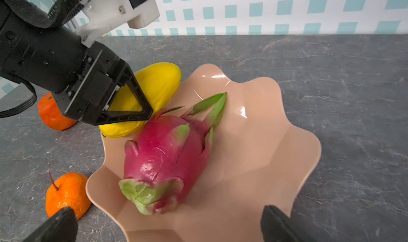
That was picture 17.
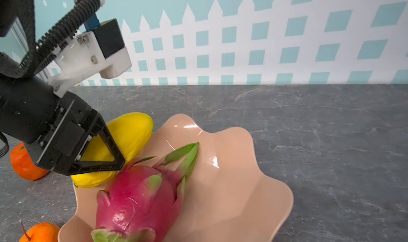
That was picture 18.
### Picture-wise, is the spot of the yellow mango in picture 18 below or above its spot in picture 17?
below

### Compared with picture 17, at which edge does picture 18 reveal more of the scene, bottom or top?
top

